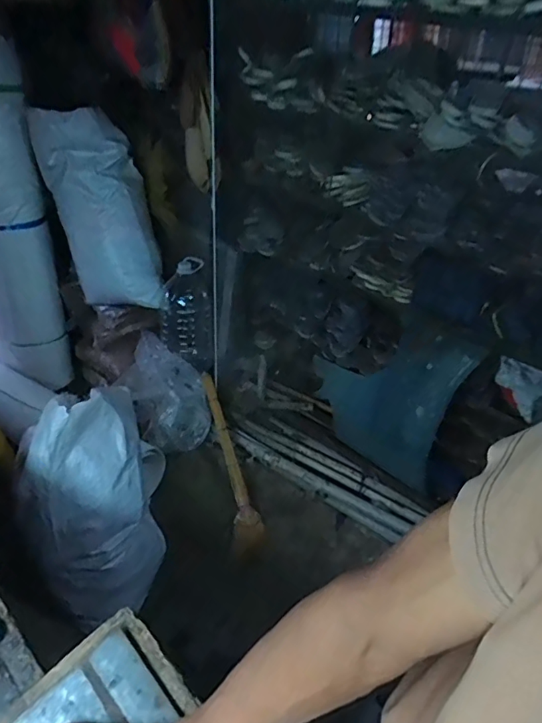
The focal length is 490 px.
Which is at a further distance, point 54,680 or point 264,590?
point 264,590

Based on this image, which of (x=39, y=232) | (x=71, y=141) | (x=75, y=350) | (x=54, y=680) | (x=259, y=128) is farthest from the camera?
(x=75, y=350)

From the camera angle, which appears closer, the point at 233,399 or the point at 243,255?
the point at 243,255

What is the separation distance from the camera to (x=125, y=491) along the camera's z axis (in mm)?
1294

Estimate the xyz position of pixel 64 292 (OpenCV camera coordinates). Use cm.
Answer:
(-86.0, -28.6, 202.4)

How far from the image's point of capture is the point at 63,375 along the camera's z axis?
2.094 meters

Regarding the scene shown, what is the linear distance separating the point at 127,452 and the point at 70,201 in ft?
3.230

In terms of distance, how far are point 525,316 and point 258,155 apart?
87.5cm

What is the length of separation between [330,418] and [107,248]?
103.2cm

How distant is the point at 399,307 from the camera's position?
56.47 inches

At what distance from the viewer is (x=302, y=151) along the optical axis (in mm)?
1358

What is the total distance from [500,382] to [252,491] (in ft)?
2.941

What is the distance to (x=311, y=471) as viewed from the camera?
1.724 metres

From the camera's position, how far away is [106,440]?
123.6 cm

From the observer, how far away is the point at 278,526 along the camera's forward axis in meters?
1.644

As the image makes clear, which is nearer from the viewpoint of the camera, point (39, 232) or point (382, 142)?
point (382, 142)

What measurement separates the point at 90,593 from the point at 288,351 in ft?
3.291

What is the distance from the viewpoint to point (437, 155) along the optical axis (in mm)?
1118

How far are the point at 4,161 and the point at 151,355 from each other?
85.5cm

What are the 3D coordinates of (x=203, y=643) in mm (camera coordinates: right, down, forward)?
(-194, 810, 1399)

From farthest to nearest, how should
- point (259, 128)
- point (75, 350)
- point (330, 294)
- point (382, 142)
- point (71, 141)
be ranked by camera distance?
1. point (75, 350)
2. point (71, 141)
3. point (330, 294)
4. point (259, 128)
5. point (382, 142)

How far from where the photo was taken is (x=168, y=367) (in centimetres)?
174.1

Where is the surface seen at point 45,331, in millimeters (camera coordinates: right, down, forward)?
(-925, -122, 1992)
